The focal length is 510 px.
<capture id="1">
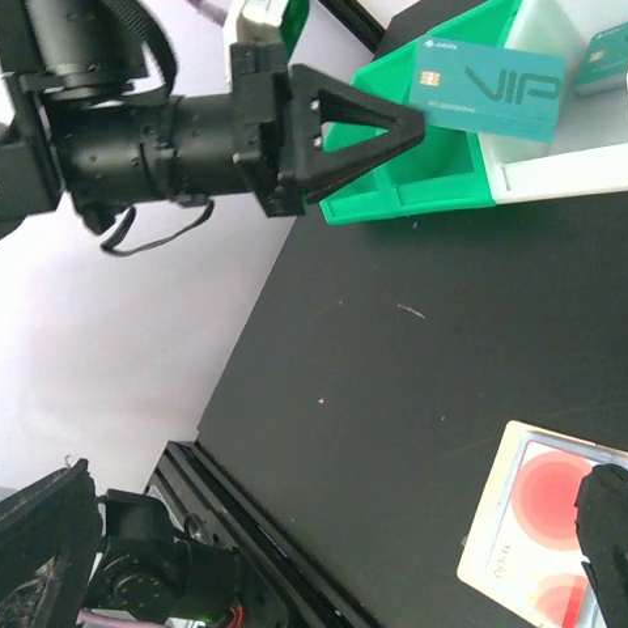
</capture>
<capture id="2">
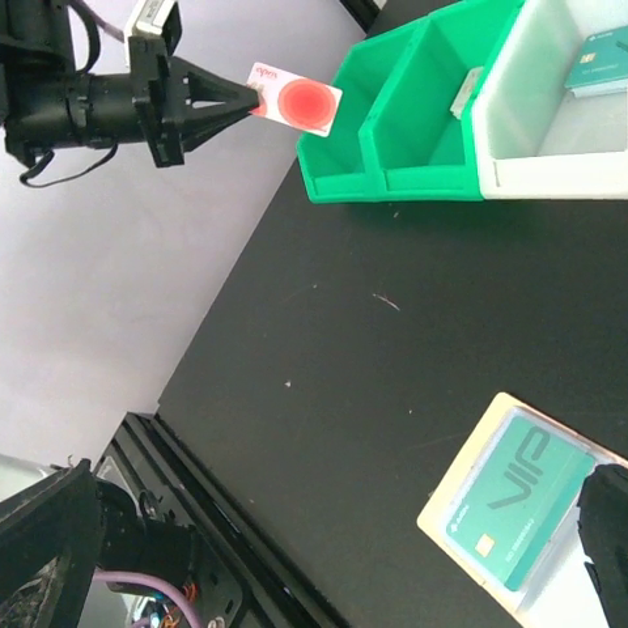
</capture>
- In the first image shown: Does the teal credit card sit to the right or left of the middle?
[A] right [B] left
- [A] right
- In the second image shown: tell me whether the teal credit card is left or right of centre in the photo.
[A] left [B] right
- [B] right
